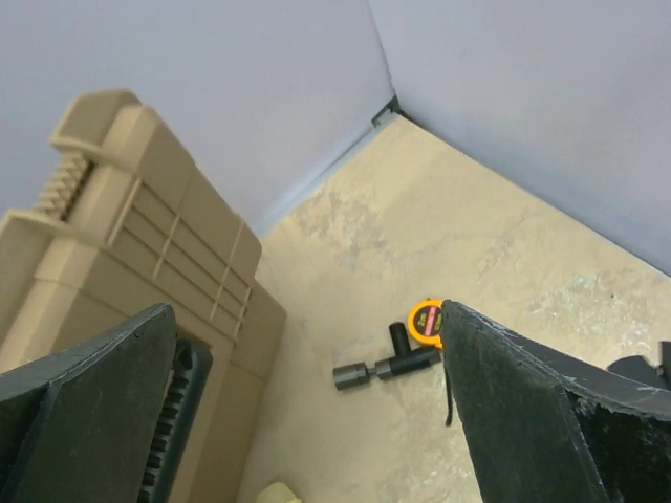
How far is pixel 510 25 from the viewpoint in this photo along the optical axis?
462 millimetres

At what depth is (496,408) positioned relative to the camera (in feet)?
0.342

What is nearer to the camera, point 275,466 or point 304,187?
point 275,466

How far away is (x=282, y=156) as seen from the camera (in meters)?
0.720

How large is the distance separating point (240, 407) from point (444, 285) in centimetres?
29.6

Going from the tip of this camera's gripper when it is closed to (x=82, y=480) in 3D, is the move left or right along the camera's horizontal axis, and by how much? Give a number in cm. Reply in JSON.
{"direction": "left", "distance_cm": 3.5}

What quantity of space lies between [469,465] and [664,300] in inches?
19.14

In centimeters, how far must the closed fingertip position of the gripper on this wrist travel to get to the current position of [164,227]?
21.0

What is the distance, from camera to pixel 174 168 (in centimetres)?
32.9

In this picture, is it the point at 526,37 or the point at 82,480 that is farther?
the point at 526,37

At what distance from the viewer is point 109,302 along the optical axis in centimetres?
27.7

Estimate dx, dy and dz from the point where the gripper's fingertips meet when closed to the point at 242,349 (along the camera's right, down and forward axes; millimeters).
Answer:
(-101, 89, 392)

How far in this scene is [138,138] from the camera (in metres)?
0.300

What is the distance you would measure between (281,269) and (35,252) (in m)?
0.457

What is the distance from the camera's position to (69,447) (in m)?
0.075

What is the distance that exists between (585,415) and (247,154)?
651 mm

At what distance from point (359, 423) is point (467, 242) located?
0.270 meters

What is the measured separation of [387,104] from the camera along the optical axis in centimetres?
79.0

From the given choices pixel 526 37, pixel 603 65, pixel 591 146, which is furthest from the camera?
pixel 591 146

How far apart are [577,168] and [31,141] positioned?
62.7 cm

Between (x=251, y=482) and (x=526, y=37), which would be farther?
(x=251, y=482)

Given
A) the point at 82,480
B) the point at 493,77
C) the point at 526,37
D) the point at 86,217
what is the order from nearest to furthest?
the point at 82,480 → the point at 86,217 → the point at 526,37 → the point at 493,77

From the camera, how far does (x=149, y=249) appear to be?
30.7 centimetres

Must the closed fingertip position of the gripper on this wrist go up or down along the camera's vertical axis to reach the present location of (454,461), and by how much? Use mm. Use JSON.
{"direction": "down", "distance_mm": 196}

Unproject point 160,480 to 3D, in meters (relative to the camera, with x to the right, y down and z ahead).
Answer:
(-0.106, 0.139, 0.266)

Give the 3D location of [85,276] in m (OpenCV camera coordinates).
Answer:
(-0.148, 0.015, 0.259)

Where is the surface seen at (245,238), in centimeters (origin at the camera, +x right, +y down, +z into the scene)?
(-8.6, -1.2, 43.2)
